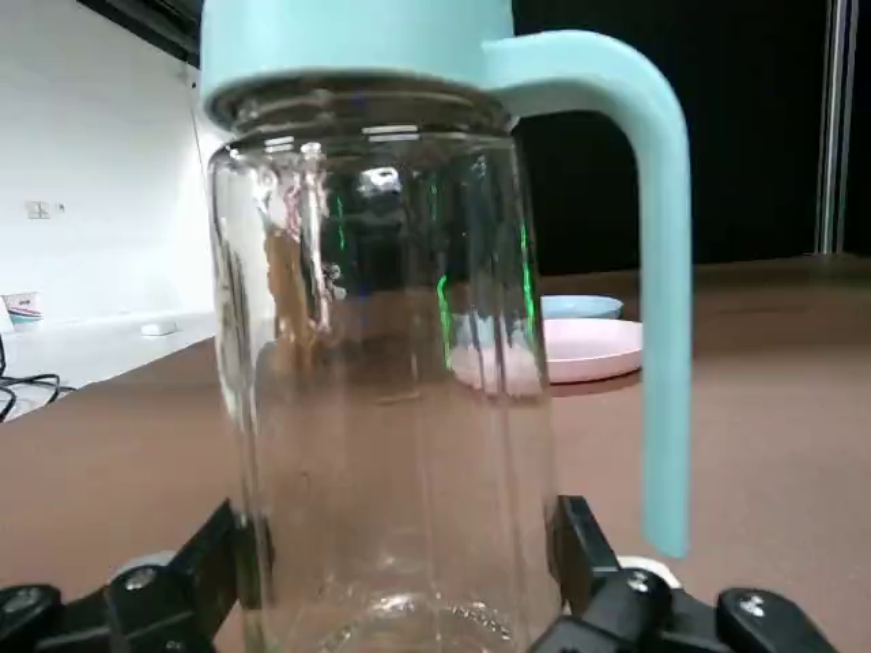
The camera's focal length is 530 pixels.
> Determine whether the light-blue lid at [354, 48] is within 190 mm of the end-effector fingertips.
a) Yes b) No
a
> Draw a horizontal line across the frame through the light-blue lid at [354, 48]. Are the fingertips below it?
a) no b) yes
b
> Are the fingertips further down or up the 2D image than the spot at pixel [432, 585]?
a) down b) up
b
